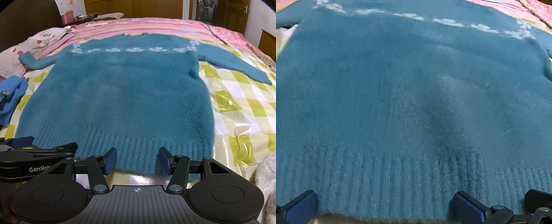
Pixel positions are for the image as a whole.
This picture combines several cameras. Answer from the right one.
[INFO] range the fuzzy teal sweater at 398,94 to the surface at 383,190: 10.7 cm
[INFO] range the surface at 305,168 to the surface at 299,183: 1.4 cm
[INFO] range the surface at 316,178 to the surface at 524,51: 38.8 cm
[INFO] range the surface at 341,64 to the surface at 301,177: 15.2 cm
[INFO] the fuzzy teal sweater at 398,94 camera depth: 22.7 cm
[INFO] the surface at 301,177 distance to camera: 14.8 cm
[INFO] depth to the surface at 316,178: 15.0 cm
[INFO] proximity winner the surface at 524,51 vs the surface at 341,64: the surface at 341,64
